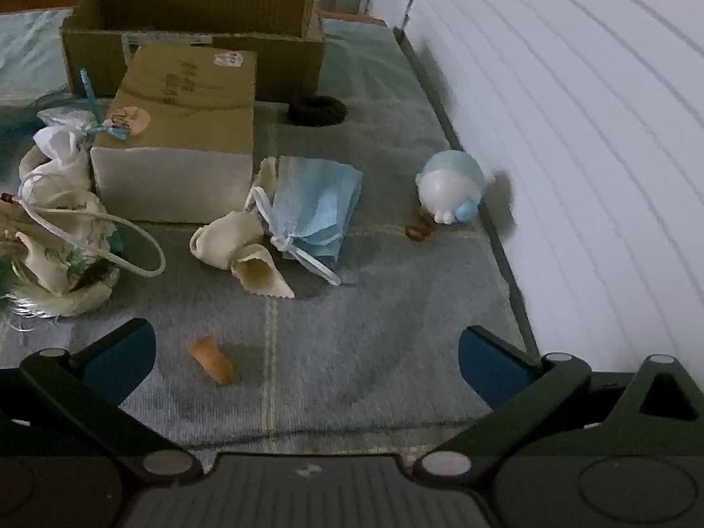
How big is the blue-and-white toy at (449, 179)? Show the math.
Real span ≈ 5.0 cm
Edges: (444, 150), (458, 222)
Span in pixels = √((458 − 444)² + (222 − 150)²) = 73 px
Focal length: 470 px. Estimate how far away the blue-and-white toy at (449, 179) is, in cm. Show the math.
Distance from the camera = focal length × real span / span in pixels = 470 × 5.0 / 73 = 32.2 cm
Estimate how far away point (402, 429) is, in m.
0.213
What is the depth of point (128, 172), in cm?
25.9
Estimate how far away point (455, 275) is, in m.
0.290
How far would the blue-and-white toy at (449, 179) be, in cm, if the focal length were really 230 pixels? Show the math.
Distance from the camera = focal length × real span / span in pixels = 230 × 5.0 / 73 = 15.8 cm
